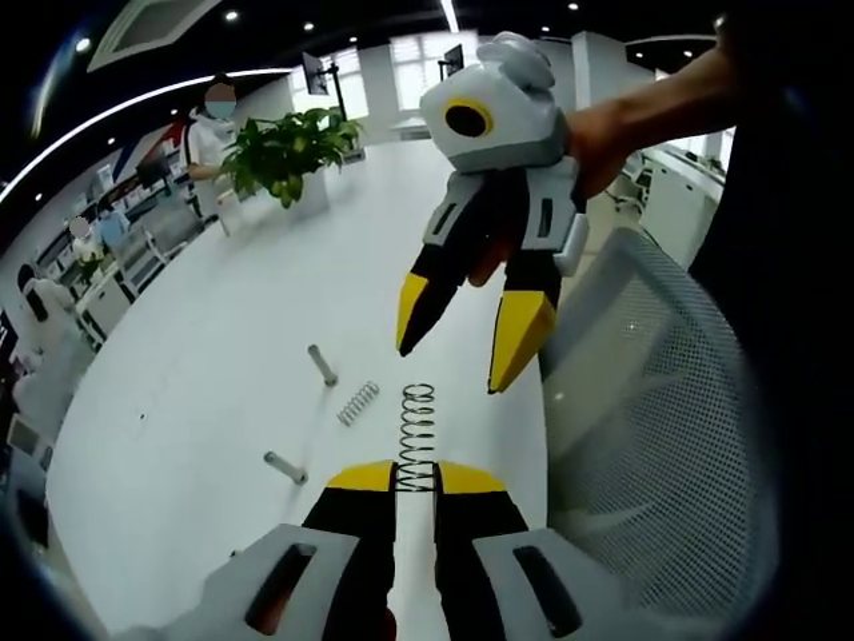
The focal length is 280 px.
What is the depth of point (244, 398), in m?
0.301
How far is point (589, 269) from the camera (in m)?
0.242
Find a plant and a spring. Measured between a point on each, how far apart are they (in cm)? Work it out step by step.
Plant: pixel (283, 150), depth ≈ 51.2 cm
Spring: pixel (422, 457), depth ≈ 23.8 cm
Offset across the image ≈ 63.9 cm
Depth offset = 51.2 - 23.8 = 27.4 cm
Distance = sqrt(offset across the image^2 + depth offset^2) = sqrt(63.9^2 + 27.4^2) = 69.5 cm
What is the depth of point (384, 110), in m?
4.048
